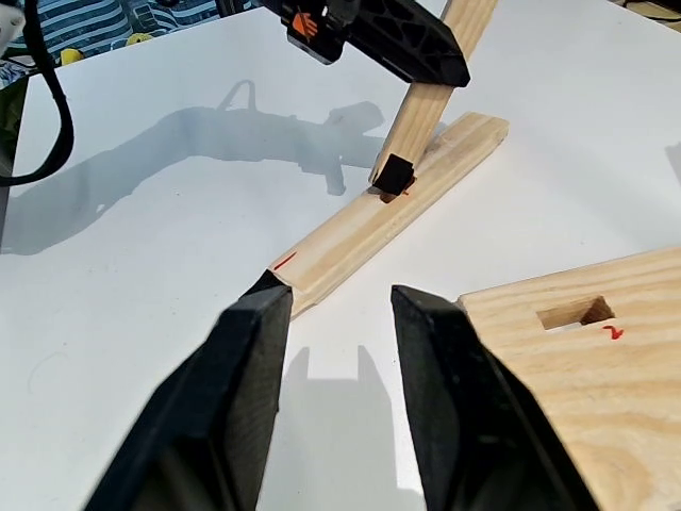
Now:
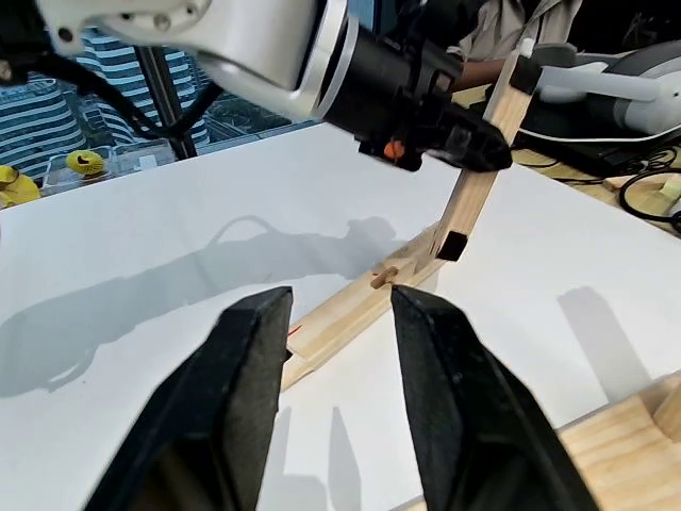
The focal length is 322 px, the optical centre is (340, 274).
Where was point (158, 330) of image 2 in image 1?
[232, 163]
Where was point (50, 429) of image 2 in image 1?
[148, 232]
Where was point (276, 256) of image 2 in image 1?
[343, 103]
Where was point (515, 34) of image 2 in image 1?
out of view
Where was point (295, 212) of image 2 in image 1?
[364, 61]
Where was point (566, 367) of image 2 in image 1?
[658, 214]
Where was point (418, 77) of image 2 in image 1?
out of view
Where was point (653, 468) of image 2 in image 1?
out of view
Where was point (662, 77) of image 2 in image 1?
out of view
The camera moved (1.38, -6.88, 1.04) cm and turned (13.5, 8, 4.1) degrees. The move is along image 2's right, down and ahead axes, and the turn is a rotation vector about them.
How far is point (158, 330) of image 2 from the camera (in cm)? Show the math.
In image 1: (232, 163)
Lens distortion: small
Without the rotation = (232, 163) rotated by (-13.5, -8, -4.1) degrees = (181, 248)
Disparity in y = 248 − 330 = -82 px
Pixels from centre = 248 − 274 = -26 px
Depth = (focal length × move down − pixels from centre × move ahead) / disparity = (322 × (-6.88) − (-26) × 1.04) / (-82) = (-2215.36 − (-27.04)) / (-82) = -2188.32 / (-82) = 26.7 cm
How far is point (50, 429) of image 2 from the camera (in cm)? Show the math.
In image 1: (148, 232)
Lens distortion: small
Without the rotation = (148, 232) rotated by (-13.5, -8, -4.1) degrees = (80, 325)
Disparity in y = 325 − 429 = -104 px
Pixels from centre = 325 − 274 = 51 px
Depth = (focal length × move down − pixels from centre × move ahead) / disparity = (322 × (-6.88) − 51 × 1.04) / (-104) = (-2215.36 − 53.04) / (-104) = -2268.4 / (-104) = 21.8 cm
